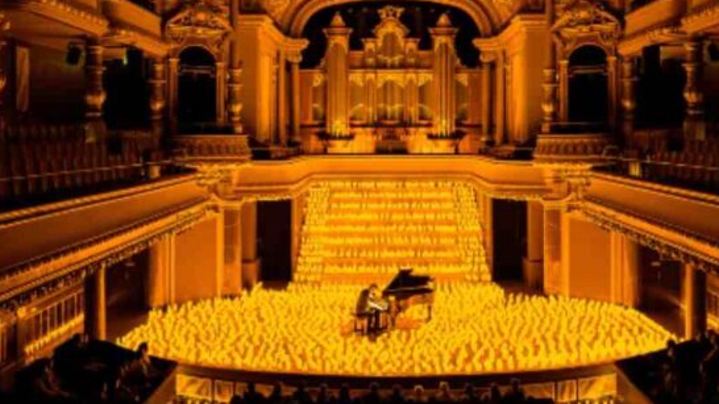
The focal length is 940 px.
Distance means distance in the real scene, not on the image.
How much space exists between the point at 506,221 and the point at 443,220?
1581 millimetres

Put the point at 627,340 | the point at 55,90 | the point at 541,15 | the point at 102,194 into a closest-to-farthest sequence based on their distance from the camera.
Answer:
the point at 102,194 < the point at 627,340 < the point at 55,90 < the point at 541,15

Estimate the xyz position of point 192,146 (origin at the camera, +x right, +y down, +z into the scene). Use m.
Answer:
(-3.05, -1.02, 17.27)

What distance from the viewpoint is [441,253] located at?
21.1 meters

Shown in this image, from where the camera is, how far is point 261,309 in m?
16.0

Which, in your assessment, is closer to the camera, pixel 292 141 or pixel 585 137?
pixel 585 137

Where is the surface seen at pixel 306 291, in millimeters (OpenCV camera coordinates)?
(-1046, 1760, 18566)

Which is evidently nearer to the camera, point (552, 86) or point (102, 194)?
point (102, 194)

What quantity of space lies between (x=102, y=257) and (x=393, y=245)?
37.6 ft

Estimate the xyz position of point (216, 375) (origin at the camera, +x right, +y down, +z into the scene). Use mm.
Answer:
(-1855, 2258, 12346)

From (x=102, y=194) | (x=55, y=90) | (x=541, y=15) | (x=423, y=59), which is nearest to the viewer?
(x=102, y=194)

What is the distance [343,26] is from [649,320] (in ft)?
35.4

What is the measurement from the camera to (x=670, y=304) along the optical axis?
1686cm

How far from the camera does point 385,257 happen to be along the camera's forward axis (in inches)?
818

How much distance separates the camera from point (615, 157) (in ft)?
49.4

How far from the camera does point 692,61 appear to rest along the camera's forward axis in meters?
13.0

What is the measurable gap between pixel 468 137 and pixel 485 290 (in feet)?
17.8

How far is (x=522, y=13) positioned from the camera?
18753 millimetres

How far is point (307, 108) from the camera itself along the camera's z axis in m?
22.8

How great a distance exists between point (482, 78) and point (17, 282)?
16.2 metres

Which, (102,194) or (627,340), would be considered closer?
(102,194)

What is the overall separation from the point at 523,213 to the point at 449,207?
1.78 m

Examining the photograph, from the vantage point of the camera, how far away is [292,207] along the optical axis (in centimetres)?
2169
